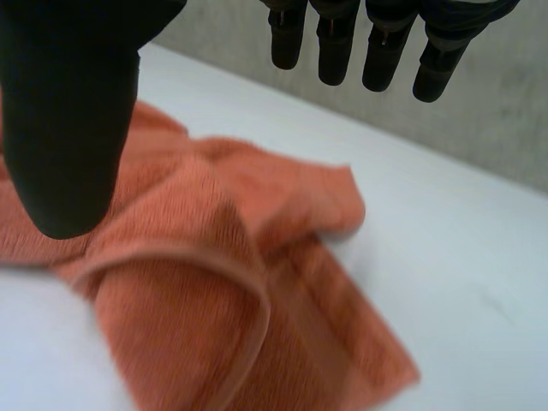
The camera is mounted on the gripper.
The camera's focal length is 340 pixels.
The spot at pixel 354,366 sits 23 centimeters from the camera.
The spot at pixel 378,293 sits 29 centimeters from the camera.
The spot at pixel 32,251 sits 24 centimeters from the camera.
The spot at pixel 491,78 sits 55 centimeters from the camera.
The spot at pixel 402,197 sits 44 centimeters from the camera.
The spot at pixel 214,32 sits 72 centimeters from the camera.
